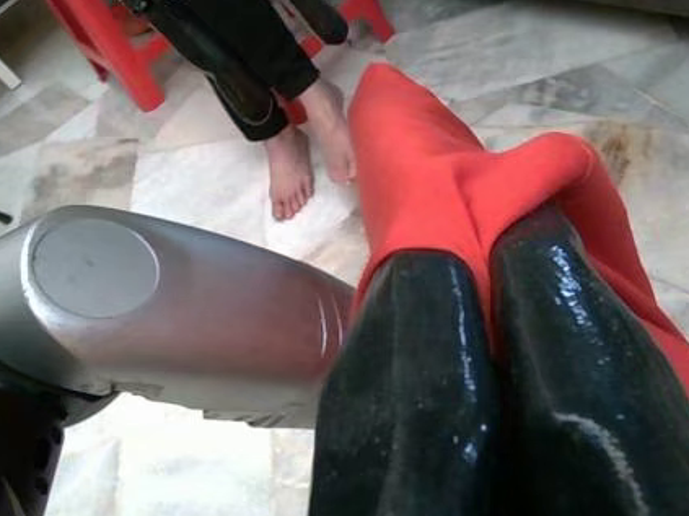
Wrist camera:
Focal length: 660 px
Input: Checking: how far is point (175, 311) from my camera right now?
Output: About 11.7 in
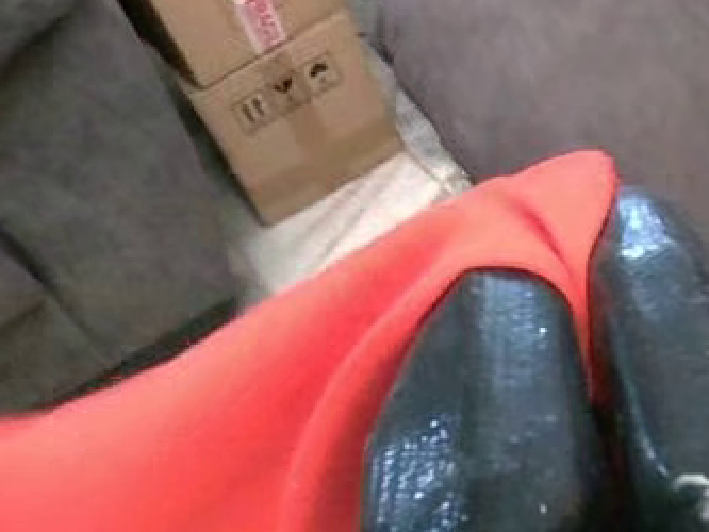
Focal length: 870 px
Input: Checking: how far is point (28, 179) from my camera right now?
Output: About 34.7 in
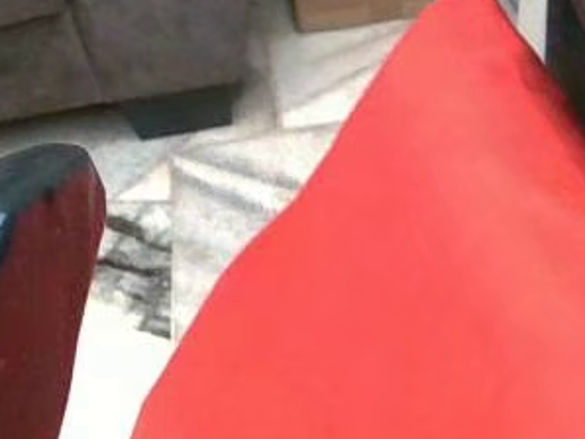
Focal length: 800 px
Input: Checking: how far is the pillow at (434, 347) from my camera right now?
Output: About 9.6 in
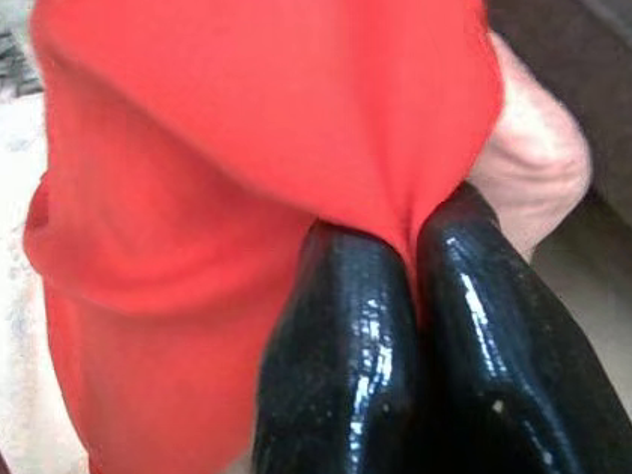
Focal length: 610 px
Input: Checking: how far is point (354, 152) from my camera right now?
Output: About 3.2 in
